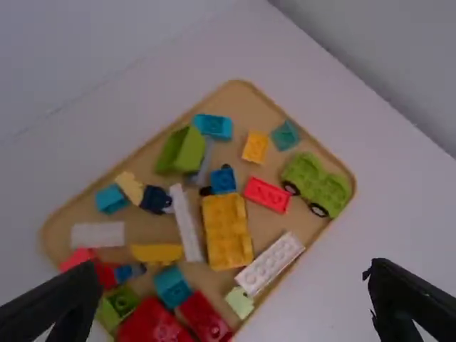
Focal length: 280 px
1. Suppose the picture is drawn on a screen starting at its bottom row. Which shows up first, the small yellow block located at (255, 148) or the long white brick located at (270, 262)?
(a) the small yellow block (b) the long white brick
(b)
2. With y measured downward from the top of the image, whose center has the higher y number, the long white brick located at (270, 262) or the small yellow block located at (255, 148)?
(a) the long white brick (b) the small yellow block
(a)
